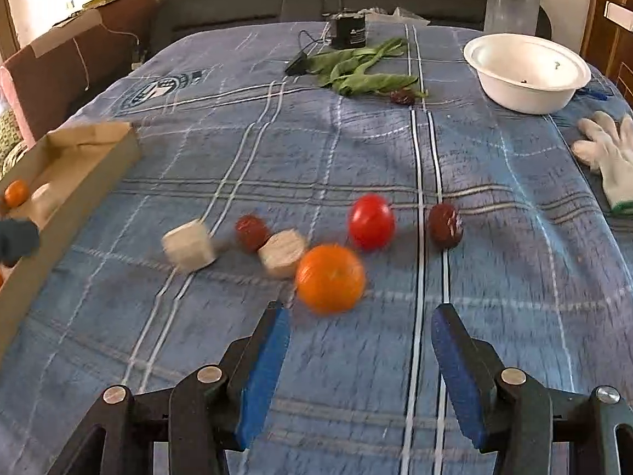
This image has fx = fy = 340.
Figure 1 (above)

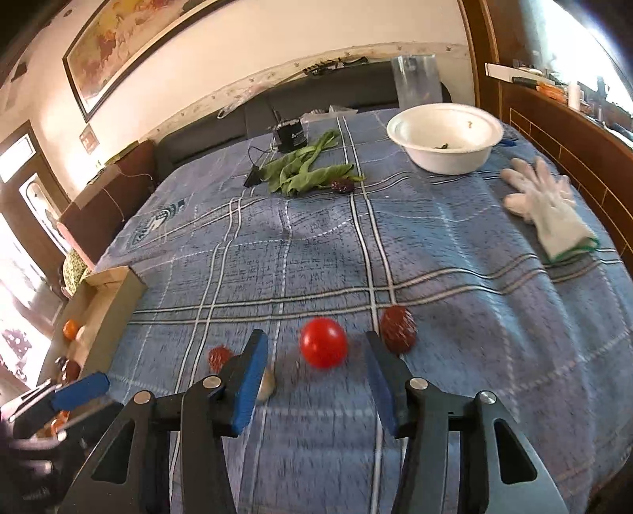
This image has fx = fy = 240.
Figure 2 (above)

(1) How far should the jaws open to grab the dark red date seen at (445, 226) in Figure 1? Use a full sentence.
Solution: To fit around the dark red date seen at (445, 226) in Figure 1, the fingers should spread 2.2 centimeters.
